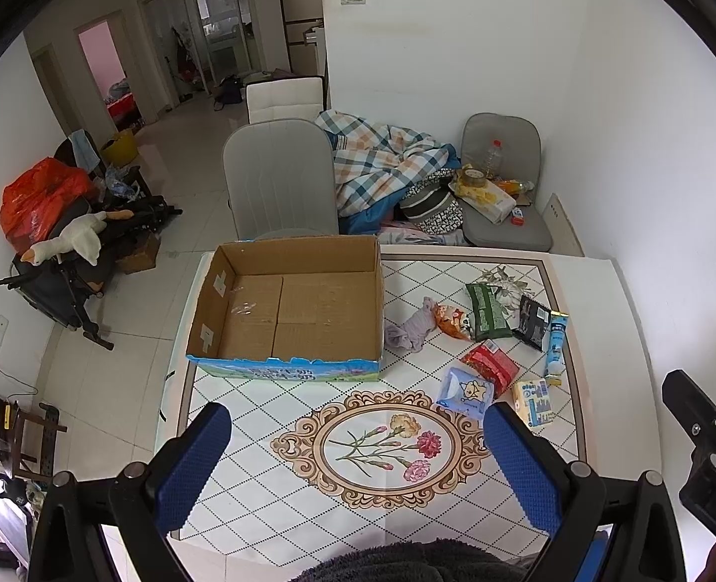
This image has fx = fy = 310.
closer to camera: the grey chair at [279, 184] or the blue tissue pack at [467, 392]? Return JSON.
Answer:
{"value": "blue tissue pack"}
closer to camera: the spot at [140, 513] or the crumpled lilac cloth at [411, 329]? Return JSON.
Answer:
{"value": "spot at [140, 513]"}
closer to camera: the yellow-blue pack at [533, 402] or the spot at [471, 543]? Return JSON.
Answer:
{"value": "spot at [471, 543]"}
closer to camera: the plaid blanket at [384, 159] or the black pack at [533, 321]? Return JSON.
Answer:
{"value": "black pack"}
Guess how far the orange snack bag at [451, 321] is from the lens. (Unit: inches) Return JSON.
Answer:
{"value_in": 22.5}
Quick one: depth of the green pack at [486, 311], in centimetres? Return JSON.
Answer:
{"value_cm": 57.5}
